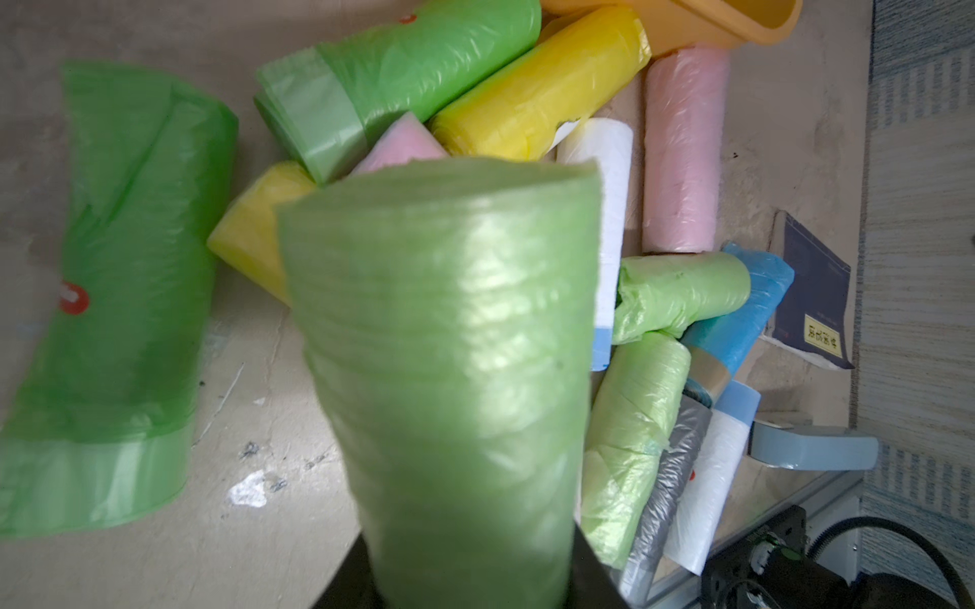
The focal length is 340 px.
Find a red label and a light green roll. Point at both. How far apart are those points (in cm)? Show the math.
Red label: at (72, 303), depth ≈ 10.7 cm
Light green roll: at (678, 290), depth ≈ 22.6 cm
Gap across the image ≈ 26.4 cm
Depth gap = 22.6 − 10.7 = 11.9 cm
Total distance = √(gap across the image² + depth gap²) = √(26.4² + 11.9²) = 29.0 cm
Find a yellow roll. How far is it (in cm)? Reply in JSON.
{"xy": [550, 90], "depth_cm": 17.5}
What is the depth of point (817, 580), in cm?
33.0
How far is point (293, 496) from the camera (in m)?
0.17
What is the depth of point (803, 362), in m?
0.41
